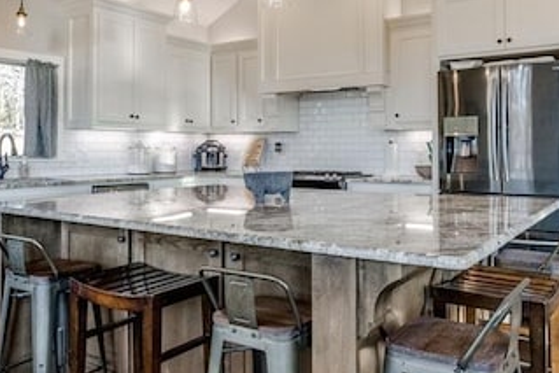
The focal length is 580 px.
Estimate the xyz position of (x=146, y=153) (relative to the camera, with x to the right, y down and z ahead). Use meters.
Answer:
(-1.35, -0.34, 5.82)

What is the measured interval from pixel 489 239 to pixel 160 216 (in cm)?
115

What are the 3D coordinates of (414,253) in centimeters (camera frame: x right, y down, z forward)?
(33, 16, 147)

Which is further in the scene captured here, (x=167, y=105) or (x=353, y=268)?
(x=167, y=105)

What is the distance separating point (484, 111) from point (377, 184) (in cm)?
109

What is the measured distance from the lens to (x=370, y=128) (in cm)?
548

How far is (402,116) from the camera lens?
4.98m

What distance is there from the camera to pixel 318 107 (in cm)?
579

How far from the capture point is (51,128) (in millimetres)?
4915

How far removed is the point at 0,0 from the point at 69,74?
2.67ft

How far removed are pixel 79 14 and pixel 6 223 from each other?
2.77m

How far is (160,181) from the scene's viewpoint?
532 centimetres

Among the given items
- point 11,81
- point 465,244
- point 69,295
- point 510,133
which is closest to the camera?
point 465,244

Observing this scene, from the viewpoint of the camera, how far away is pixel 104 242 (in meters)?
2.66

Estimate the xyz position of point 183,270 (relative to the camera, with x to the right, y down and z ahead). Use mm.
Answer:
(-394, 335, 2391)

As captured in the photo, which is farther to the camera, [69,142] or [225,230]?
[69,142]

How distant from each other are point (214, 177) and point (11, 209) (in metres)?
3.43

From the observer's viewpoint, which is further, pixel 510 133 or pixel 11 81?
pixel 11 81

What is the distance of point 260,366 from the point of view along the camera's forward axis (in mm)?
2116

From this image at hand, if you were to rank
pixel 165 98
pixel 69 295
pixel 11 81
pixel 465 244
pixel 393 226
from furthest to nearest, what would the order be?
pixel 165 98
pixel 11 81
pixel 69 295
pixel 393 226
pixel 465 244

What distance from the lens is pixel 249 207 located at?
2499mm

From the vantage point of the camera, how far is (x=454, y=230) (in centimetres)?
183

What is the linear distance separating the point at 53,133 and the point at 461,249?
4.24m
